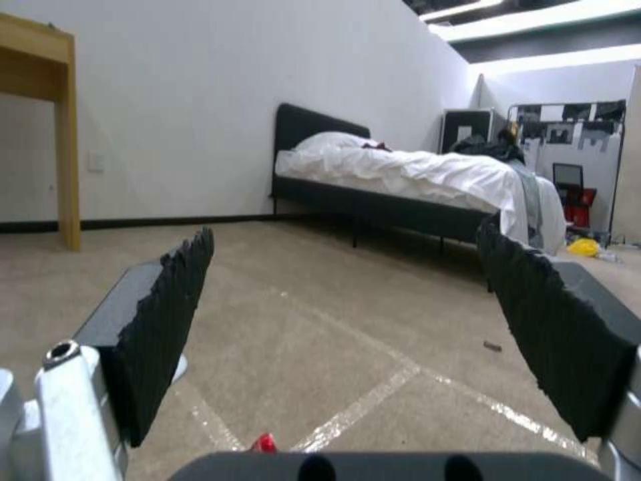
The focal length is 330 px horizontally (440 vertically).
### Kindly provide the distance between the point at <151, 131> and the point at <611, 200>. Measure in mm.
Approximately 5742 millimetres.

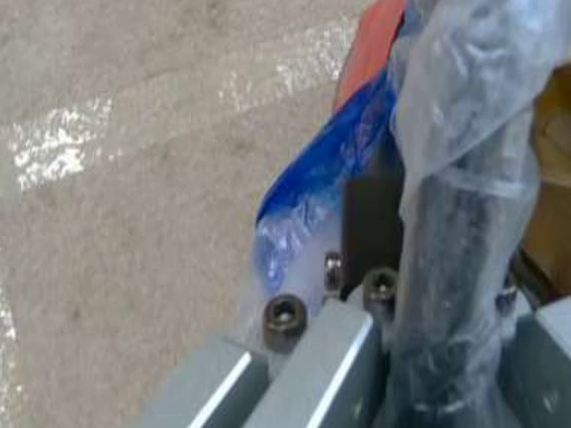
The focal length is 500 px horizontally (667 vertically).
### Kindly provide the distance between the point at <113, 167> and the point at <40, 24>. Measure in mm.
Approximately 107 millimetres.

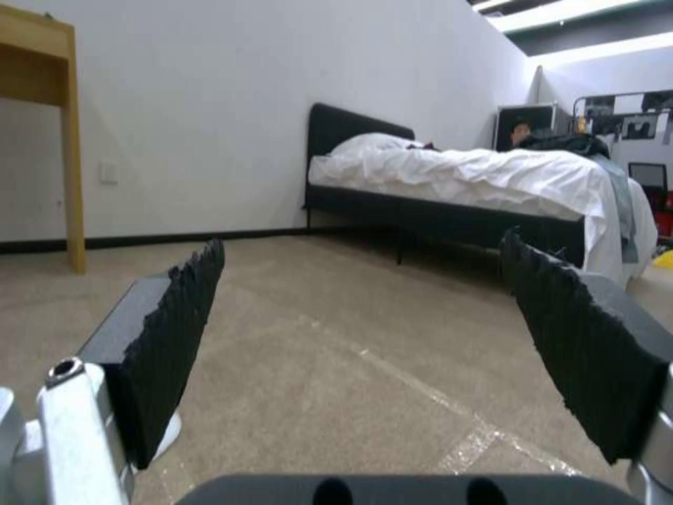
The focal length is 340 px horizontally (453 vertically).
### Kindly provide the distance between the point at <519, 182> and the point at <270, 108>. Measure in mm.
Approximately 1752 millimetres.

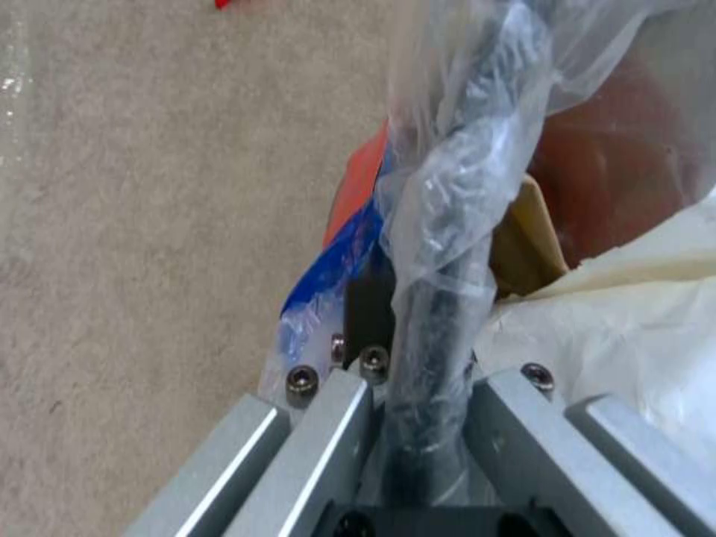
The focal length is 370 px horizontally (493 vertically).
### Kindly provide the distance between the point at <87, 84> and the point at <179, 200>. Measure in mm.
Approximately 190 millimetres.

